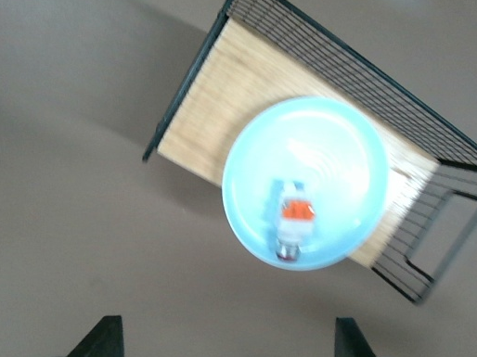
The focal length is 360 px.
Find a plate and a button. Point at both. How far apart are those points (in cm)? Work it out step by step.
Plate: at (331, 152), depth: about 39.2 cm
Button: at (295, 222), depth: about 37.5 cm
Gap in the image plane: about 8.6 cm
Depth gap = 39.2 - 37.5 = 1.7 cm
Straight-line distance = sqrt(gap in the image plane^2 + depth gap^2) = sqrt(8.6^2 + 1.7^2) = 8.8 cm
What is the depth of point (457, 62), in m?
0.562
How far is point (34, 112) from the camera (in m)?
0.474
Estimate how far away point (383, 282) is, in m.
0.641
